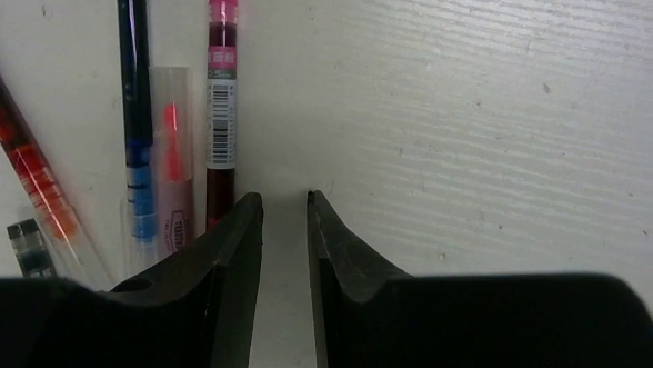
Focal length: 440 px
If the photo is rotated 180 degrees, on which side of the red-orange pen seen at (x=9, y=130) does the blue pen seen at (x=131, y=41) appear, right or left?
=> left
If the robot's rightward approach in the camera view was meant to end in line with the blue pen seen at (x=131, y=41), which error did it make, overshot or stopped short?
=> overshot
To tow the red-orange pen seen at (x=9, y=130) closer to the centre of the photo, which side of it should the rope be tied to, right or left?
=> right
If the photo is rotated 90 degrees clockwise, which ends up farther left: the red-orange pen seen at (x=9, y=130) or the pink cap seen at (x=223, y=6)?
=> the red-orange pen
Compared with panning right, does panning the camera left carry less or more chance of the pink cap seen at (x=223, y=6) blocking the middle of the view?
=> more
